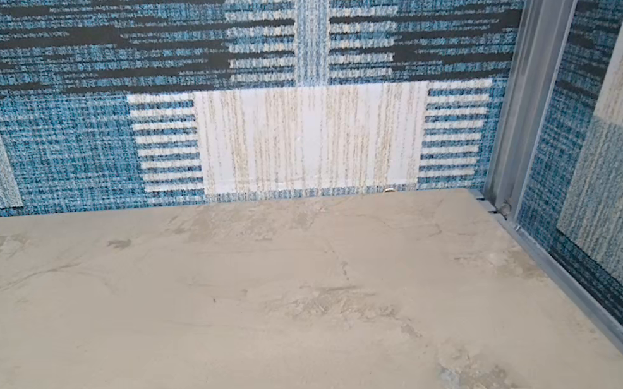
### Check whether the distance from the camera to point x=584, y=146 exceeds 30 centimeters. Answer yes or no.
Yes

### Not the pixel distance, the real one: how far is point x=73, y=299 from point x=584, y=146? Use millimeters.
470 millimeters

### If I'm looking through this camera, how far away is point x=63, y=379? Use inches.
10.1 inches

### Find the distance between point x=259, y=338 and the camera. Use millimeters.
291 millimeters

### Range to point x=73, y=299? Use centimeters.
32.6 centimeters

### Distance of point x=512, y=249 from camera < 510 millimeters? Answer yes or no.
Yes

